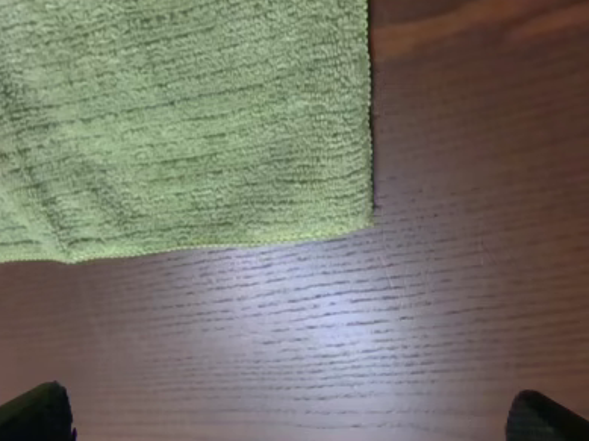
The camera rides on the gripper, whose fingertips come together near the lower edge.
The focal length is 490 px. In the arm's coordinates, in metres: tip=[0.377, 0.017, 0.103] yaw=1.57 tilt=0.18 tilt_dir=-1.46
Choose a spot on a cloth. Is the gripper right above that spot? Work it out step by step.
Cloth: at (62, 117)
Where the gripper would land: (335, 212)
Offset right in the image ≈ -0.115 m
Offset up in the image ≈ 0.032 m
Image right, in the arm's axes = (cos(yaw), sin(yaw)) = (cos(1.57), sin(1.57)) = (0.001, 1.000)
Image up, in the arm's axes = (-sin(yaw), cos(yaw)) = (-1.000, 0.001)
Move = offset right * image right + offset up * image up = -0.115 * (0.001, 1.000) + 0.032 * (-1.000, 0.001) = (-0.032, -0.115) m
Goal = tip + move = (0.377, 0.017) + (-0.032, -0.115) = (0.345, -0.098) m
Distance to move = sqrt((-0.032)^2 + (-0.115)^2) = 0.119 m
Lined up (within 0.02 m)? 0.119 >= 0.02, so no
